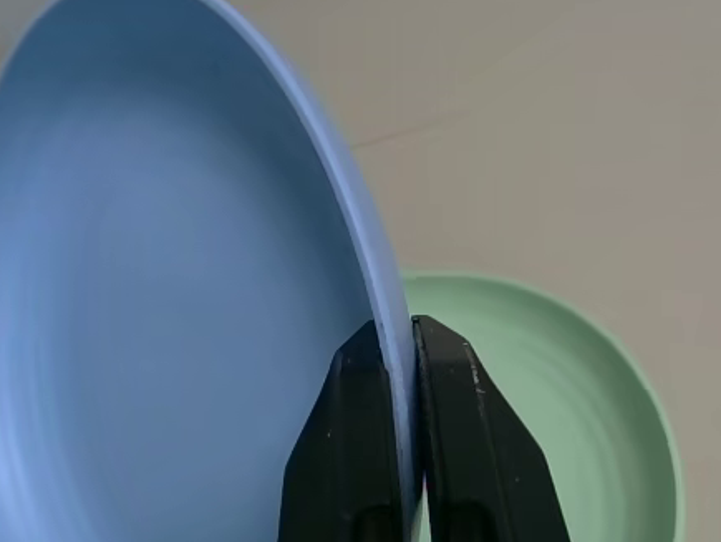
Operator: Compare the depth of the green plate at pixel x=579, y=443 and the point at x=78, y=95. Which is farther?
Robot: the green plate at pixel x=579, y=443
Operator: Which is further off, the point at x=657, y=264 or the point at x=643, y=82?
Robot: the point at x=643, y=82
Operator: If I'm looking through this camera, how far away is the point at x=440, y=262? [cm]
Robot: approximately 32 centimetres
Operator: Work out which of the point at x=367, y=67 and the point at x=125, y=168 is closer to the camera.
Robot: the point at x=125, y=168
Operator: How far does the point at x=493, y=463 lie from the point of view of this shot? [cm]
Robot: approximately 9 centimetres
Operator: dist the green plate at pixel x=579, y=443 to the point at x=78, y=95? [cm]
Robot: approximately 19 centimetres
